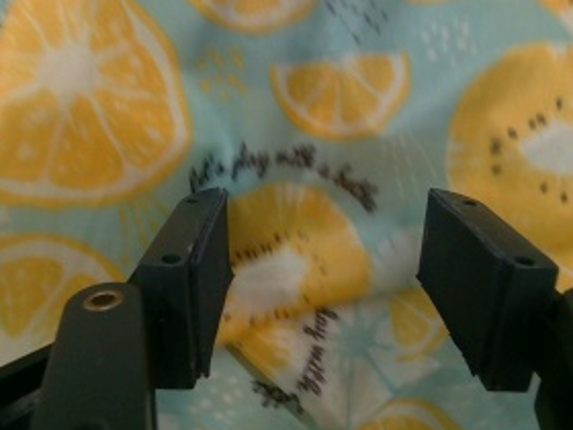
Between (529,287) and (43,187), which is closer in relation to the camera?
(529,287)

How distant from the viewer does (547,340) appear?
0.07 meters

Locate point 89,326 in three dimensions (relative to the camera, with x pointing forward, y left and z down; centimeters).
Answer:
(6.1, 2.7, 1.5)

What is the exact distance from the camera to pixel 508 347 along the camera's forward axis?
0.236ft

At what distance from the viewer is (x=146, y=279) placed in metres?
0.07

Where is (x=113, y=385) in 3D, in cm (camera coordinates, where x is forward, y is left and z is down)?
(5.1, 2.0, 2.0)

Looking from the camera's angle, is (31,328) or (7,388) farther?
(31,328)

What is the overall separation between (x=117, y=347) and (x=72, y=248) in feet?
0.18

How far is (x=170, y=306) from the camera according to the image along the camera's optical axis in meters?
0.07

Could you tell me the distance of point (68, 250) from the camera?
0.10m

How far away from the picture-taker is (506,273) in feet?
0.22

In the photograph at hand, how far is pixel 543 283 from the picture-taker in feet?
0.22

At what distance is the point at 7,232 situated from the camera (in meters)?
0.10

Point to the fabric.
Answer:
(314, 238)

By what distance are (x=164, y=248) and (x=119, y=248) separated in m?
0.04

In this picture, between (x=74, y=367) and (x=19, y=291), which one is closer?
(x=74, y=367)

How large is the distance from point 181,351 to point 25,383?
0.076 ft
